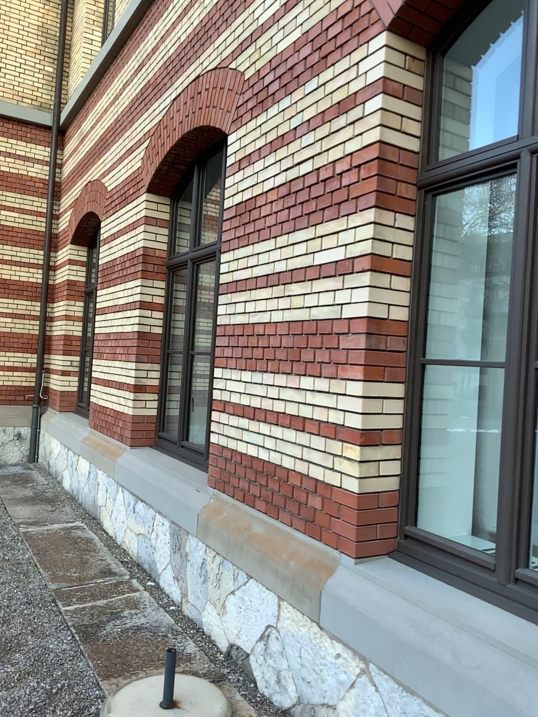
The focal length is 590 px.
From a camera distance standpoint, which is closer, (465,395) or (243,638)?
(465,395)

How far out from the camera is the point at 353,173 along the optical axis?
9.07ft

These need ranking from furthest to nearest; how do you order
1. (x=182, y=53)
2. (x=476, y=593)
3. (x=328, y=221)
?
(x=182, y=53), (x=328, y=221), (x=476, y=593)

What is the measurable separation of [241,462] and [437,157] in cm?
201

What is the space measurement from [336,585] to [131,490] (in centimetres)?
267

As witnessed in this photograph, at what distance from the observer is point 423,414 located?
2.90m

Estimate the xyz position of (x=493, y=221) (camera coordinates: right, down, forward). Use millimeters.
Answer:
(1176, -676, 3098)

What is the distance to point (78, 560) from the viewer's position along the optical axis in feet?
14.9

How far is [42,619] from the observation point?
368cm

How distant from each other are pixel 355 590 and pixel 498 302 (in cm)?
165

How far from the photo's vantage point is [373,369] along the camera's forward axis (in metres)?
2.67

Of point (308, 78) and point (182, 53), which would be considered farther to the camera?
point (182, 53)

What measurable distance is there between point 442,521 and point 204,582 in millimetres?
1574

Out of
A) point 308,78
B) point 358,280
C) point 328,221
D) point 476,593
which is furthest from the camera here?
point 308,78

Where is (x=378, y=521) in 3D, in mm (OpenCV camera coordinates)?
(487, 752, 2621)

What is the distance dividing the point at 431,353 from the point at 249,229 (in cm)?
138

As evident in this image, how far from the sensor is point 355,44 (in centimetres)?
282

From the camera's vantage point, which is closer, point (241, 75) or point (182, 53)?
point (241, 75)

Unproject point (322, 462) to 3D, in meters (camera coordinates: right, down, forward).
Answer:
(0.26, 0.54, 2.86)

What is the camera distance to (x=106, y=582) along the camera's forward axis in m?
4.22

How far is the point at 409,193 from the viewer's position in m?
2.69

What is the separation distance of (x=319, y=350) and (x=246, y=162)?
57.8 inches

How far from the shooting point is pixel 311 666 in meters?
2.63
